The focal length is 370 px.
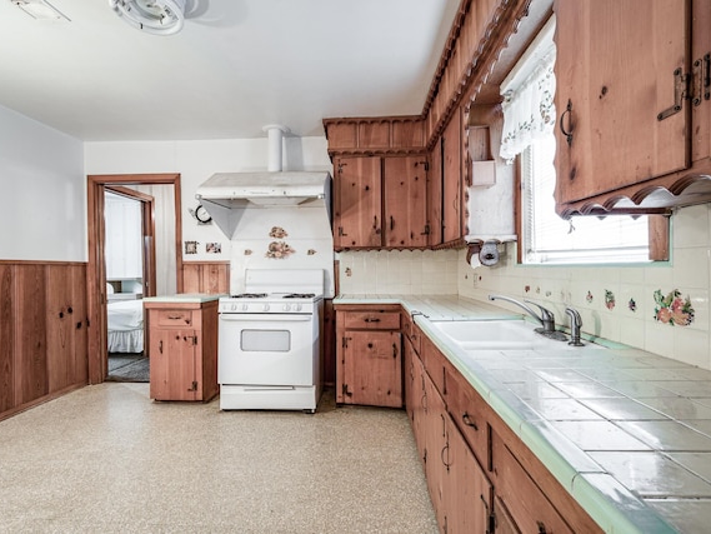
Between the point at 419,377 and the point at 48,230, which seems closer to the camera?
the point at 419,377

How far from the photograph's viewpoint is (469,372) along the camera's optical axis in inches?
39.3

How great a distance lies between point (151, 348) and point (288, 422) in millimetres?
1309

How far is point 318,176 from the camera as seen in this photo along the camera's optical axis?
117 inches

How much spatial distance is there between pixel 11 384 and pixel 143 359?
169cm

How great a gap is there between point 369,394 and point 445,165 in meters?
1.78

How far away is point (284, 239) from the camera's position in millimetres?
3434

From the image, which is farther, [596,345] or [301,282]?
[301,282]

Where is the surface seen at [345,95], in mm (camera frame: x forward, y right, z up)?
(2669, -79, 1251)

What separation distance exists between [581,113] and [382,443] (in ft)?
6.89

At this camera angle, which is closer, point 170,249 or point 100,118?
point 100,118

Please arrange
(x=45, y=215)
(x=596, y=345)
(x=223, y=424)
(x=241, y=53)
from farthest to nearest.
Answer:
1. (x=45, y=215)
2. (x=223, y=424)
3. (x=241, y=53)
4. (x=596, y=345)

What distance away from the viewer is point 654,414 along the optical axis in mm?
734

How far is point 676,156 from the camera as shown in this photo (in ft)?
2.14

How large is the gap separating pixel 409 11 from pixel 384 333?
2017 millimetres

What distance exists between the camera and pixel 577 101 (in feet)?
3.07

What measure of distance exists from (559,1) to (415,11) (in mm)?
1004

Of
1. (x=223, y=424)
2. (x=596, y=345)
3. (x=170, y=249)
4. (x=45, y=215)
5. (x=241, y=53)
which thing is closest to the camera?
(x=596, y=345)

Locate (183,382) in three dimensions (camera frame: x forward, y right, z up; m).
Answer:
(2.95, -1.43, -0.95)

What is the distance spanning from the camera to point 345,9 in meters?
1.78

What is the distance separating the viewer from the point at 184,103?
274 centimetres

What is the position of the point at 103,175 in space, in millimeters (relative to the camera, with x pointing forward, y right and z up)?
(3502, -2491, 897)

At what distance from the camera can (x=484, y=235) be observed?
220 centimetres
